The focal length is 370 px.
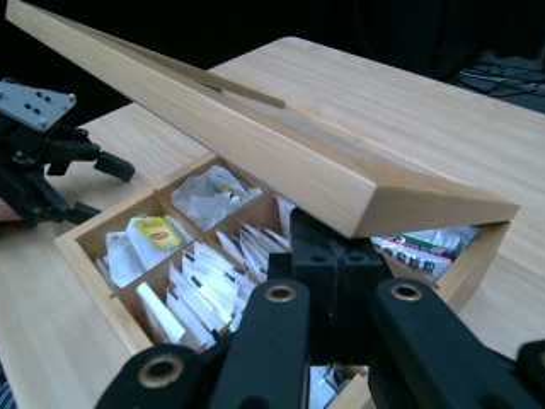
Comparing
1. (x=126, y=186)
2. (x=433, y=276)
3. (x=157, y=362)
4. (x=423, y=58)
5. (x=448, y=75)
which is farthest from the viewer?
(x=448, y=75)

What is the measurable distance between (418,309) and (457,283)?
0.565 feet

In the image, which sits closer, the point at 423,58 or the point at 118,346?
the point at 118,346

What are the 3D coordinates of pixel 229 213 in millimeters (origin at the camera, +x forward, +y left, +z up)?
(278, 32, -7)

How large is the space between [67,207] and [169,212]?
0.391 feet

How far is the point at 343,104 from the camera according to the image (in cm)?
51.1

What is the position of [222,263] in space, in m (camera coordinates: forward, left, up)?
(0.241, 0.032, -0.038)

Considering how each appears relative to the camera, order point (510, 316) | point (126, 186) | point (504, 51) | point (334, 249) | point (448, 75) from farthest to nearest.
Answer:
point (504, 51) > point (448, 75) > point (126, 186) > point (510, 316) > point (334, 249)

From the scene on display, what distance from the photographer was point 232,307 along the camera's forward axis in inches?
8.94

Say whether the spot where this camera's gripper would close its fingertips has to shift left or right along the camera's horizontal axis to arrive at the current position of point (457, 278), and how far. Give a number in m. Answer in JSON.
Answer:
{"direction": "right", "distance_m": 0.096}

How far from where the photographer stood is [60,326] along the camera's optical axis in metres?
0.307

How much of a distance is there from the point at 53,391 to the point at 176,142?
303 mm

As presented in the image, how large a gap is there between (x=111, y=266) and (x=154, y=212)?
0.180ft

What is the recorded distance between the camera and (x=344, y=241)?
0.282 feet

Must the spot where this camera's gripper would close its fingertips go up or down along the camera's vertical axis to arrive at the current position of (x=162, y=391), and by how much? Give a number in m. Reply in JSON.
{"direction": "down", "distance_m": 0.019}

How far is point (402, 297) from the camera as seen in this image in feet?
0.227

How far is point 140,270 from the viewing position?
0.877ft

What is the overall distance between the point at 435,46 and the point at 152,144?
1672 millimetres

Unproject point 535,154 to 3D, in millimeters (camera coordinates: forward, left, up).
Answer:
(398, -294, 56)

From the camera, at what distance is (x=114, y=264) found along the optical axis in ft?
0.886

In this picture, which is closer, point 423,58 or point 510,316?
point 510,316

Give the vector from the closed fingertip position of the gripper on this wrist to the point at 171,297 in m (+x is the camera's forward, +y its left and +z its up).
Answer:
(0.125, 0.078, -0.052)

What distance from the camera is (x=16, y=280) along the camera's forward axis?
1.140 feet

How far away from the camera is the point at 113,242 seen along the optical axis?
0.920 feet

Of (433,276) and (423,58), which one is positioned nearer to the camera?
(433,276)

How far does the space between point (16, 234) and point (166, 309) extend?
10.33 inches

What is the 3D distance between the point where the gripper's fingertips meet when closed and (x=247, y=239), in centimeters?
15.5
